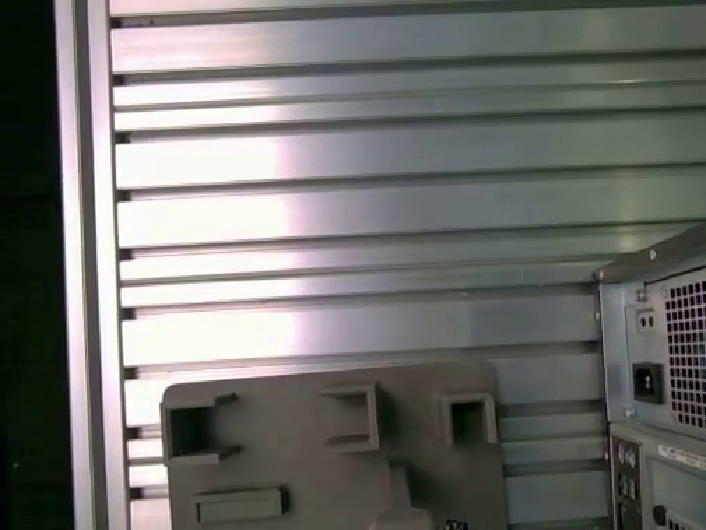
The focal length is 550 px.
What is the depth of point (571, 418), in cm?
37.1
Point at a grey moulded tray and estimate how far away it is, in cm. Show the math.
Location: (306, 478)
Opposite edges: (172, 516), (503, 487)
Size in the image = √((503 - 172)² + (516 - 487)²) = 332 px
Real size ≈ 21.7 cm
Depth = focal length · real size / size in the image = 550 · 21.7 / 332 = 35.9 cm
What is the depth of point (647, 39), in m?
0.381
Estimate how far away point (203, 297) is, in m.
0.370
